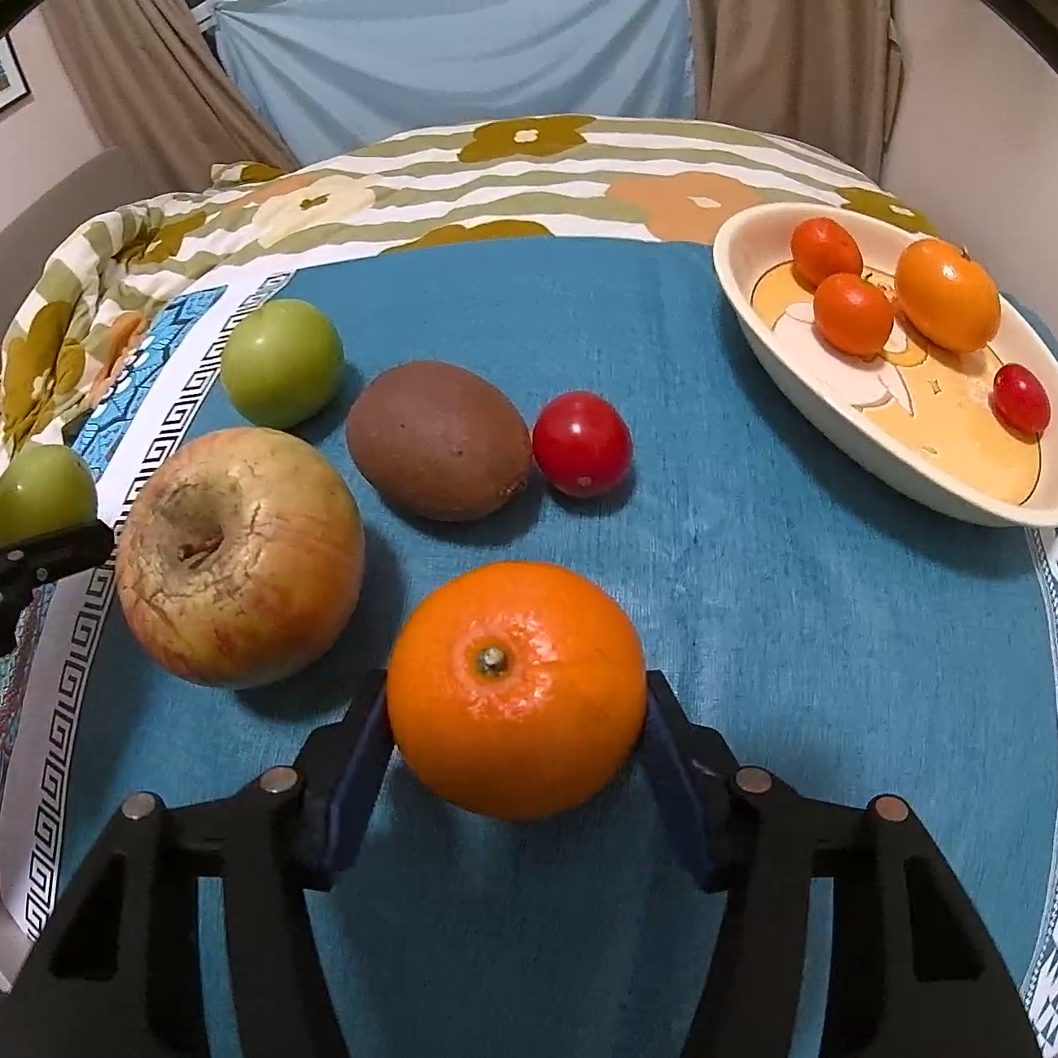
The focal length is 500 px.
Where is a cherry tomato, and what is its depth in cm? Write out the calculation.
Pixel: (581, 435)
Opposite edges: (553, 398), (609, 490)
Apparent size = sqrt((609 - 553)^2 + (490 - 398)^2) = 108 px
Real size ≈ 3.1 cm
Depth = focal length * real size / apparent size = 500 * 3.1 / 108 = 14.4 cm
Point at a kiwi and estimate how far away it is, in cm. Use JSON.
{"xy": [440, 442], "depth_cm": 13.4}
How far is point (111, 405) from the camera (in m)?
0.241
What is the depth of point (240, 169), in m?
1.008
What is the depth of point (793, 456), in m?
0.151
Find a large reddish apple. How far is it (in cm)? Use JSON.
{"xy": [242, 553], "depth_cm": 10.0}
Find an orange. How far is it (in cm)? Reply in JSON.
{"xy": [518, 674], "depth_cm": 8.8}
